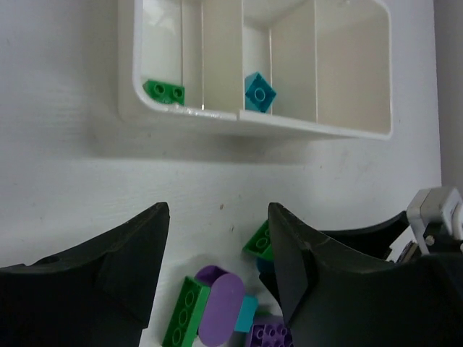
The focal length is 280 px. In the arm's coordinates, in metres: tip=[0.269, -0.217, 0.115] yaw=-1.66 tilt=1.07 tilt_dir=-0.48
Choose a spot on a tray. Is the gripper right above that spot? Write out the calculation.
Tray: at (217, 119)
Spot straight below the gripper: (152, 203)
Offset right in the image ≈ 0.014 m
Offset up in the image ≈ 0.055 m
Image right, in the arm's axes = (cos(yaw), sin(yaw)) = (cos(-1.66), sin(-1.66)) = (-0.089, -0.996)
Image up, in the arm's axes = (-sin(yaw), cos(yaw)) = (0.996, -0.089)
Move = offset right · image right + offset up · image up = 0.014 · (-0.089, -0.996) + 0.055 · (0.996, -0.089) = (0.054, -0.019) m
Goal = tip + move = (0.269, -0.217) + (0.054, -0.019) = (0.323, -0.236) m
Distance to move = √(0.054² + (-0.019)²) = 0.057 m
Lined up (within 0.02 m)? 0.057 ≥ 0.02, so no
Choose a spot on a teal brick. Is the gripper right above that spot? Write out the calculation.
Teal brick: at (259, 92)
Spot straight below the gripper: (152, 203)
Offset right in the image ≈ 0.097 m
Offset up in the image ≈ 0.108 m
Image right, in the arm's axes = (cos(yaw), sin(yaw)) = (cos(-1.66), sin(-1.66)) = (-0.089, -0.996)
Image up, in the arm's axes = (-sin(yaw), cos(yaw)) = (0.996, -0.089)
Move = offset right · image right + offset up · image up = 0.097 · (-0.089, -0.996) + 0.108 · (0.996, -0.089) = (0.099, -0.106) m
Goal = tip + move = (0.269, -0.217) + (0.099, -0.106) = (0.368, -0.323) m
Distance to move = √(0.099² + (-0.106)²) = 0.145 m
Lined up (within 0.02 m)? 0.145 ≥ 0.02, so no
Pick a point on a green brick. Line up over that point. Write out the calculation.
Green brick: at (164, 91)
Spot straight below the gripper: (152, 203)
Offset right in the image ≈ 0.000 m
Offset up in the image ≈ 0.089 m
Image right, in the arm's axes = (cos(yaw), sin(yaw)) = (cos(-1.66), sin(-1.66)) = (-0.089, -0.996)
Image up, in the arm's axes = (-sin(yaw), cos(yaw)) = (0.996, -0.089)
Move = offset right · image right + offset up · image up = 0.000 · (-0.089, -0.996) + 0.089 · (0.996, -0.089) = (0.089, -0.008) m
Goal = tip + move = (0.269, -0.217) + (0.089, -0.008) = (0.358, -0.225) m
Distance to move = √(0.089² + (-0.008)²) = 0.089 m
Lined up before moving (within 0.02 m)? 0.089 ≥ 0.02, so no
